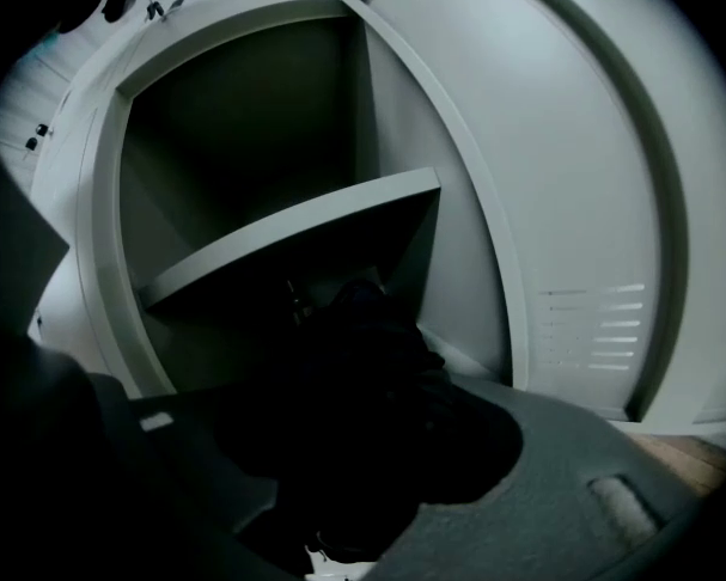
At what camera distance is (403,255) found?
27.2 cm

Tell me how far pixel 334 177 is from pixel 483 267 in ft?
1.48

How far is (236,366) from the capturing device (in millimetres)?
211

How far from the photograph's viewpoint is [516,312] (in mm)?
88

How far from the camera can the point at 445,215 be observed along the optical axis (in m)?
0.14

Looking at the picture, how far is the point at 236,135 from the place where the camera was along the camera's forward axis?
0.21m

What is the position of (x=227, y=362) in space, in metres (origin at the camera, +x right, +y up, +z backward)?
(-0.174, -0.095, -0.195)

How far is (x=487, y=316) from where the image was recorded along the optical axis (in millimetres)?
138

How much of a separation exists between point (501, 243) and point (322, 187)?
467 mm

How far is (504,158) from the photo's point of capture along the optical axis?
70 millimetres

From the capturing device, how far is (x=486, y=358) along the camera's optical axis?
0.15 meters

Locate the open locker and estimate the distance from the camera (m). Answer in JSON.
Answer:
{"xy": [461, 208], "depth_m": 0.121}

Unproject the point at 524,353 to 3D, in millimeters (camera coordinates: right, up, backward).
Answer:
(104, -42, -91)

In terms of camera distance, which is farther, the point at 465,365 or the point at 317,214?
the point at 465,365

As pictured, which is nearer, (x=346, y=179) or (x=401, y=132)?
(x=401, y=132)

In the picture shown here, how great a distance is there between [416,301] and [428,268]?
0.10 metres

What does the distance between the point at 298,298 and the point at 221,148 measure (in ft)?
1.16

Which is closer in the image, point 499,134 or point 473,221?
point 499,134
